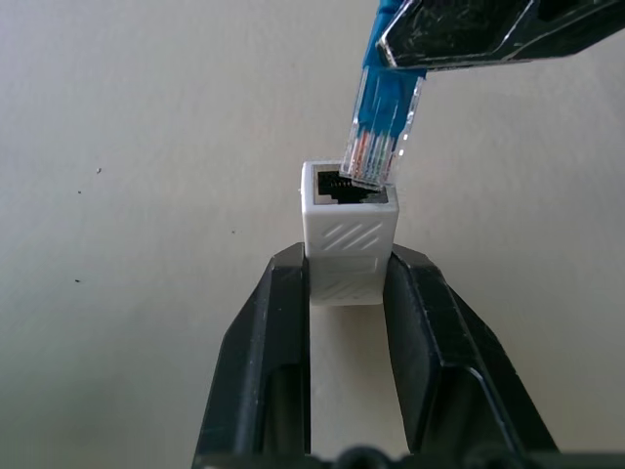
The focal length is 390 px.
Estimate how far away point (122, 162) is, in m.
0.132
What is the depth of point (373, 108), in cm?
7.4
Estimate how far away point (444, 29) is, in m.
0.063
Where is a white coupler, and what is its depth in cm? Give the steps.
Position in the image: (347, 239)
Edge pixels: (304, 233), (394, 233)
Size in pixels = 394 − 304 = 90 px
Real size ≈ 2.0 cm
Distance = focal length × real size / size in pixels = 390 × 2.0 / 90 = 8.7 cm
